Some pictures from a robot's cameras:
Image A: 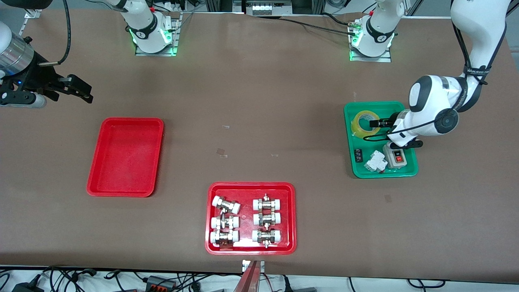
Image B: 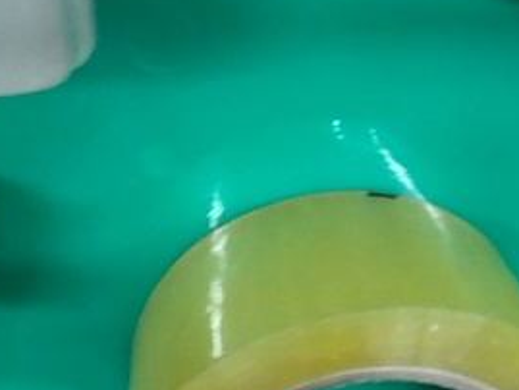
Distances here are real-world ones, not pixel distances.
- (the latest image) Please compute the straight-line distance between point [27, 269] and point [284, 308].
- Somewhere around 7.1 centimetres.
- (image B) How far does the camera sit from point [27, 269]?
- 18.4 centimetres.
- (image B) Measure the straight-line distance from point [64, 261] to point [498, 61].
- ~11.3 centimetres
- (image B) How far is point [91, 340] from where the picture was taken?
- That's 19.6 centimetres.
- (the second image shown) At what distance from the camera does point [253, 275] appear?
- Estimated at 16.4 centimetres.
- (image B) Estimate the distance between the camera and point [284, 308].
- Around 15.2 centimetres.
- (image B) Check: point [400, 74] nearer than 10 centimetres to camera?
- No
